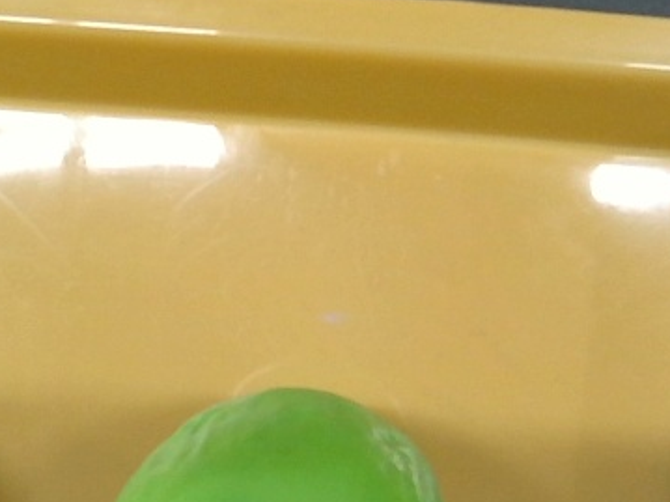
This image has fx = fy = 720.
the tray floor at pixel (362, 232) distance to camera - 19 centimetres
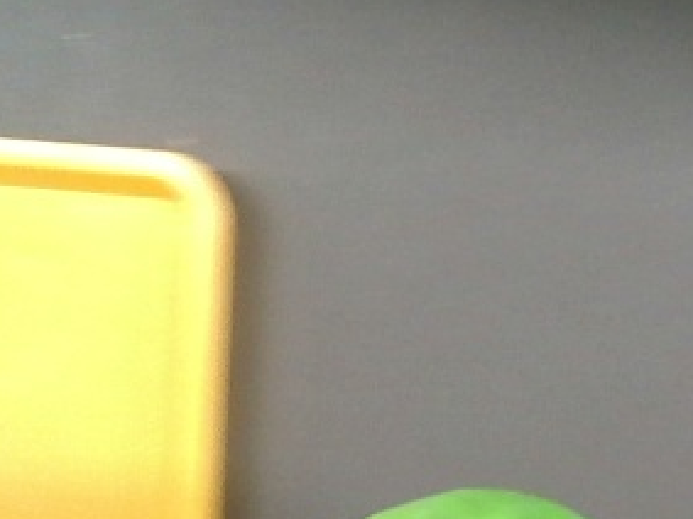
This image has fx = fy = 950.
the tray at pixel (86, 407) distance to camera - 57 centimetres
